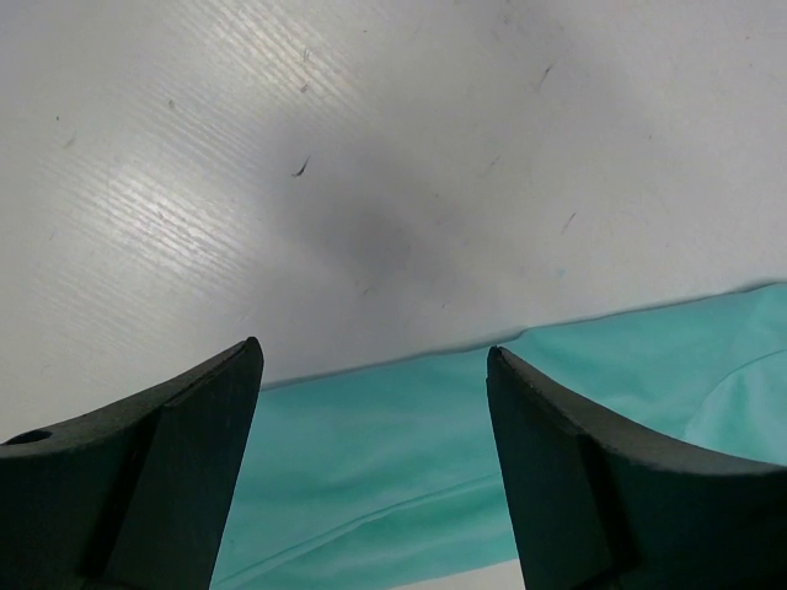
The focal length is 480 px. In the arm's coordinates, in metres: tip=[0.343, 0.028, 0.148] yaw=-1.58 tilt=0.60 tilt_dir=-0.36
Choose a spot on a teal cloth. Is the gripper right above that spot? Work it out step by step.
Teal cloth: pixel (370, 484)
Going straight down, the gripper lands at: (329, 255)
Error right in the image ~ 0.022 m
Error up in the image ~ -0.162 m
Image right, in the arm's axes = (cos(yaw), sin(yaw)) = (cos(-1.58), sin(-1.58)) = (-0.009, -1.000)
Image up, in the arm's axes = (-sin(yaw), cos(yaw)) = (1.000, -0.009)
Move = error right * image right + error up * image up = 0.022 * (-0.009, -1.000) + (-0.162) * (1.000, -0.009) = (-0.162, -0.021) m
Goal = tip + move = (0.343, 0.028) + (-0.162, -0.021) = (0.181, 0.007) m
Length of the move = sqrt((-0.162)**2 + (-0.021)**2) = 0.163 m
Lined up (within 0.02 m)? 0.163 >= 0.02, so no
